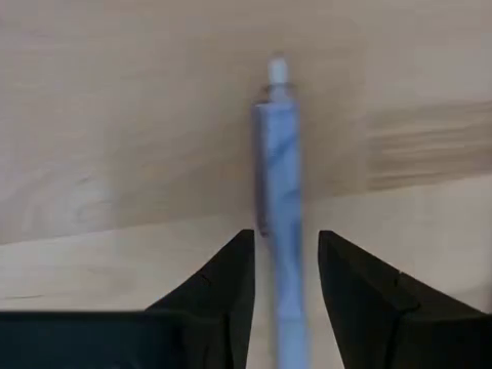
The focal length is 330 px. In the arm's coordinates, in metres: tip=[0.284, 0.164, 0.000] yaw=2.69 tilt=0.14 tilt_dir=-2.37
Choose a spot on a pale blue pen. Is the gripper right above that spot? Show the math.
Pale blue pen: pixel (276, 175)
Going straight down, the gripper lands at: (283, 238)
Error right in the picture ≈ -0.003 m
Error up in the picture ≈ 0.022 m
Picture right, in the arm's axes = (cos(yaw), sin(yaw)) = (cos(2.69), sin(2.69)) = (-0.900, 0.436)
Picture up, in the arm's axes = (-sin(yaw), cos(yaw)) = (-0.436, -0.900)
Move = error right · picture right + error up · picture up = -0.003 · (-0.900, 0.436) + 0.022 · (-0.436, -0.900) = (-0.007, -0.021) m
New position = tip + move = (0.284, 0.164) + (-0.007, -0.021) = (0.277, 0.143) m
Length of the move = √((-0.007)² + (-0.021)²) = 0.022 m
Lined up (within 0.02 m)? 0.022 ≥ 0.02, so no
